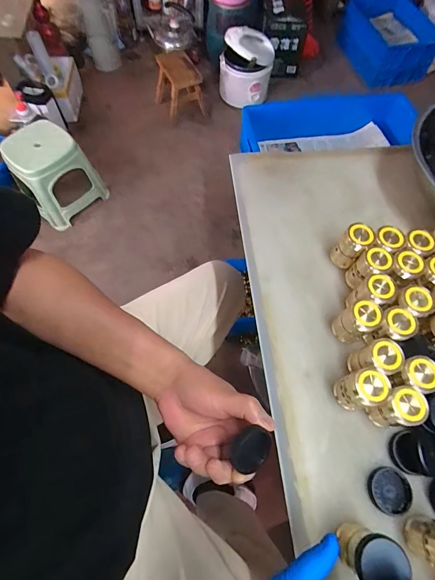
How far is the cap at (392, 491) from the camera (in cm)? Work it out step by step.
Opposite edges: (389, 466), (389, 516)
Actual span: about 5.3 cm
Apparent span = 516 - 466 = 50 px
Focal length: about 320 px
Distance = focal length * actual span / apparent span = 320 * 5.3 / 50 = 33.9 cm
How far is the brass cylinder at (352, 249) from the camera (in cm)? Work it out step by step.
Opposite edges: (369, 226), (333, 264)
Actual span: about 7.2 cm
Apparent span = sqrt((369 - 333)^2 + (264 - 226)^2) = 52 px
Distance = focal length * actual span / apparent span = 320 * 7.2 / 52 = 44.3 cm
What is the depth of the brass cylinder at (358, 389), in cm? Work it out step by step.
Opposite edges: (332, 389), (391, 389)
Actual span: about 6.7 cm
Apparent span = 391 - 332 = 59 px
Distance = focal length * actual span / apparent span = 320 * 6.7 / 59 = 36.3 cm
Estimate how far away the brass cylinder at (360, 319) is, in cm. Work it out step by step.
Opposite edges: (333, 333), (380, 307)
Actual span: about 6.8 cm
Apparent span = sqrt((380 - 333)^2 + (333 - 307)^2) = 54 px
Distance = focal length * actual span / apparent span = 320 * 6.8 / 54 = 40.3 cm
